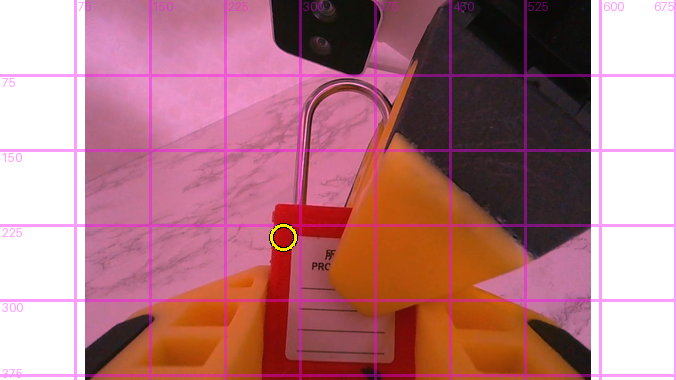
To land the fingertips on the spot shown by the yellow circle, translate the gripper 0.015 meters left, 0.023 meters up and 0.006 meters back.
